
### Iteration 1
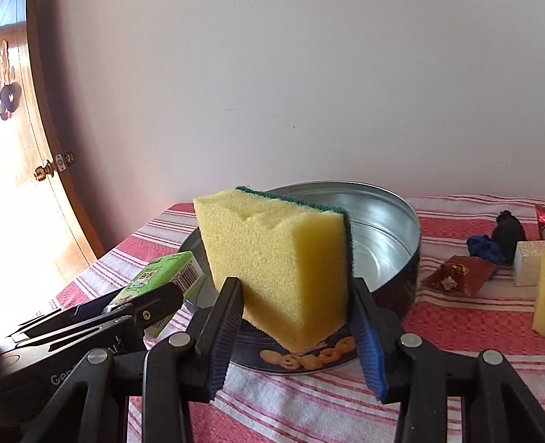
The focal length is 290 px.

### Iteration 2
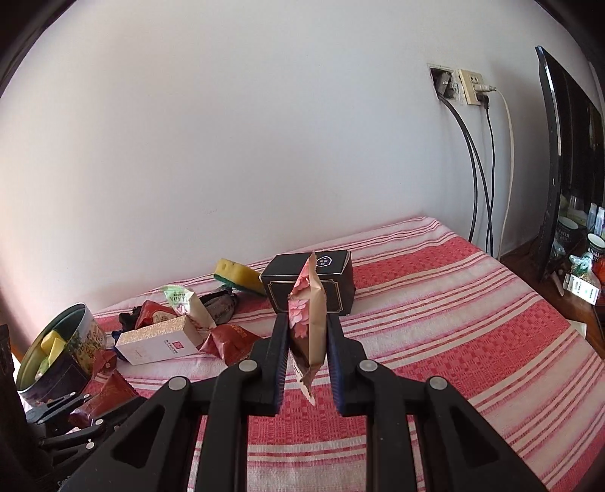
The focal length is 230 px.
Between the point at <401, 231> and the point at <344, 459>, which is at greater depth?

The point at <401, 231>

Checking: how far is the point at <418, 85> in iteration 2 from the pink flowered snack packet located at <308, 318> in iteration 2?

0.464m

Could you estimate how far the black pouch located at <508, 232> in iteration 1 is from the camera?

0.222m

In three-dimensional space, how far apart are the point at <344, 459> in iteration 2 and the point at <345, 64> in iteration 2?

0.496m

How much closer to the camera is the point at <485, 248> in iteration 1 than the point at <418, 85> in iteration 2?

0.072m

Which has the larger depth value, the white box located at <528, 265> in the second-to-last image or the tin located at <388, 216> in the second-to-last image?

The tin

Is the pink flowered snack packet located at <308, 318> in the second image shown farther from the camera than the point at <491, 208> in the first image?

No

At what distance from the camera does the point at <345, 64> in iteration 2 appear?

0.283m

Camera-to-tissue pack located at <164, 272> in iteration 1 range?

0.182m

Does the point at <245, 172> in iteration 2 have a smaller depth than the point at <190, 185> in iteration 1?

Yes

